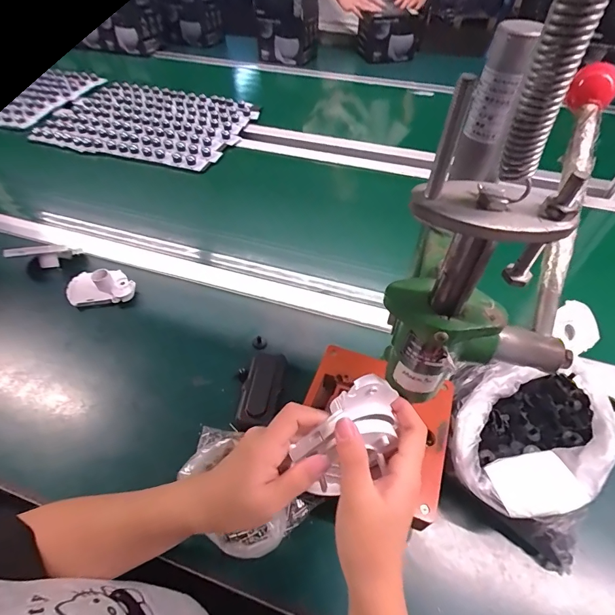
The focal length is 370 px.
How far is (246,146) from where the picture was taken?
888mm

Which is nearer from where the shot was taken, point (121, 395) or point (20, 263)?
point (121, 395)

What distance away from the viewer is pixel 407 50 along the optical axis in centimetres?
120.7

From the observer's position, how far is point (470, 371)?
0.440m

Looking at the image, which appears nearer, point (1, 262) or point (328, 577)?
point (328, 577)

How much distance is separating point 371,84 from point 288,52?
1.029 ft

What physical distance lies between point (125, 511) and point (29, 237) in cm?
56.3

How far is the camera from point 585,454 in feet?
1.274

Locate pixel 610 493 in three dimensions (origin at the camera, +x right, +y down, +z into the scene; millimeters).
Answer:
(340, 209, 414)

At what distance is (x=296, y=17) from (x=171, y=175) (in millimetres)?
588

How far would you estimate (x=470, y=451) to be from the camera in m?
0.373

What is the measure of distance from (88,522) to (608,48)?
57.44 inches

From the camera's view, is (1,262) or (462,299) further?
(1,262)

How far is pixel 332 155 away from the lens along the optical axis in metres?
0.914

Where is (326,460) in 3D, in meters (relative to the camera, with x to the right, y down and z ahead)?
(0.014, 0.110, 0.264)

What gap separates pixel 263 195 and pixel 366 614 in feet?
2.941

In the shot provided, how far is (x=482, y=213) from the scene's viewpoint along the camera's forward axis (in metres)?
0.175

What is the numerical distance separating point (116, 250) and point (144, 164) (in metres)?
0.294

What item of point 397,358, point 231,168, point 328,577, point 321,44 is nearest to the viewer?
point 397,358

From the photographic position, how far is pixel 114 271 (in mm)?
590

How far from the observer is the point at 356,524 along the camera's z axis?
9.49 inches

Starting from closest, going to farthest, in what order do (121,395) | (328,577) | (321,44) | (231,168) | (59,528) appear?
(59,528)
(328,577)
(121,395)
(231,168)
(321,44)

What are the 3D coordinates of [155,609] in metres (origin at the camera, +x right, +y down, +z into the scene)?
(-0.126, 0.249, 0.304)
